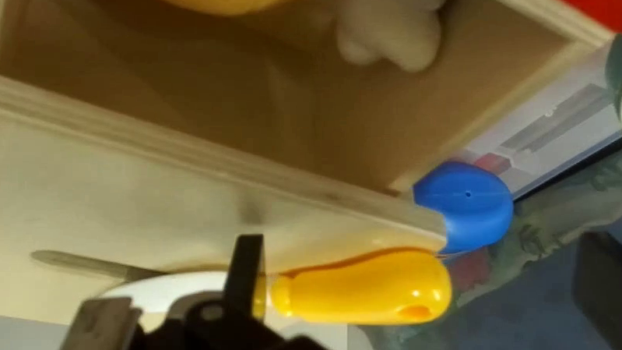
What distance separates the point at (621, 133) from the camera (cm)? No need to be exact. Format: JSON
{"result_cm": 33}

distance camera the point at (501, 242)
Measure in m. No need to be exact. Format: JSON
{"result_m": 0.47}

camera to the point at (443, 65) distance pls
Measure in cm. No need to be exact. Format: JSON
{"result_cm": 15}

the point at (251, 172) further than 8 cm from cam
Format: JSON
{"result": true}

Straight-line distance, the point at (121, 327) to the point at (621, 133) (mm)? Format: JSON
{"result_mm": 318}

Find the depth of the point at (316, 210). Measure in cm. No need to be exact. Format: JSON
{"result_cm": 15}

